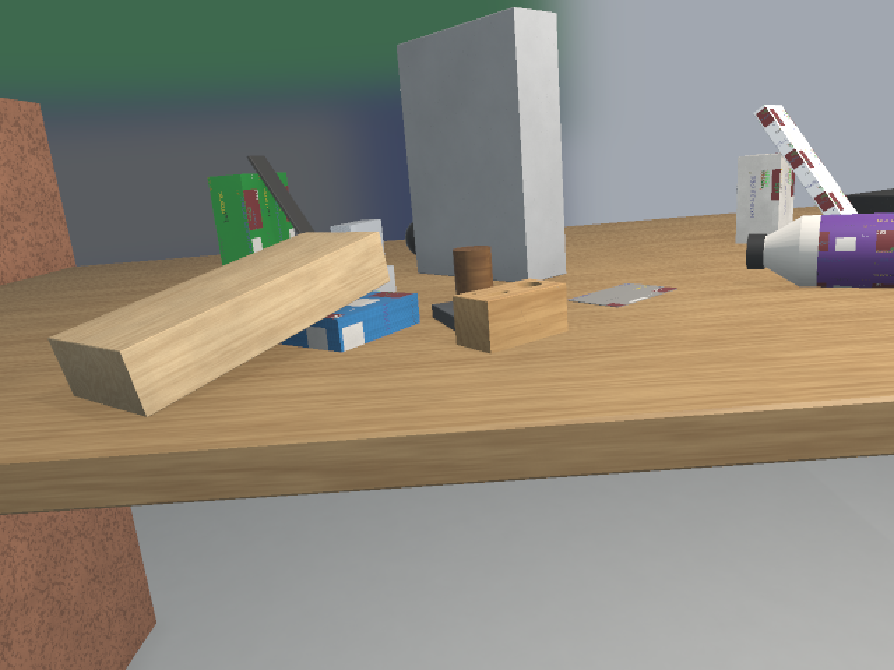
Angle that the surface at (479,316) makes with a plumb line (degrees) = 0 deg
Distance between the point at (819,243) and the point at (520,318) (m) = 0.26 m
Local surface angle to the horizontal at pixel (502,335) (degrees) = 90 deg
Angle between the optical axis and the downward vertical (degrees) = 76 deg
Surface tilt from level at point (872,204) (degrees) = 90 deg
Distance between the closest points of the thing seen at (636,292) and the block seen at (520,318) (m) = 0.08 m
